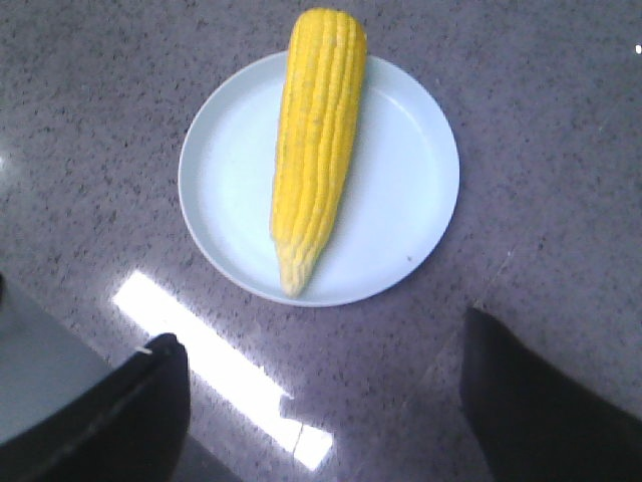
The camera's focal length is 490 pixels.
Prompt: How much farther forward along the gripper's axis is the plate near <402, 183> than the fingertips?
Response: Roughly 22.9cm

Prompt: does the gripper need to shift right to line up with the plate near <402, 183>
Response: Yes

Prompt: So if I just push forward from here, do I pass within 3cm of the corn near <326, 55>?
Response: No

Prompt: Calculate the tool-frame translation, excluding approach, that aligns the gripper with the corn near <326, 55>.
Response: Right 0.1cm, up 6.4cm

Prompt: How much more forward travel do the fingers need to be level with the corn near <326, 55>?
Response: Roughly 21.7cm

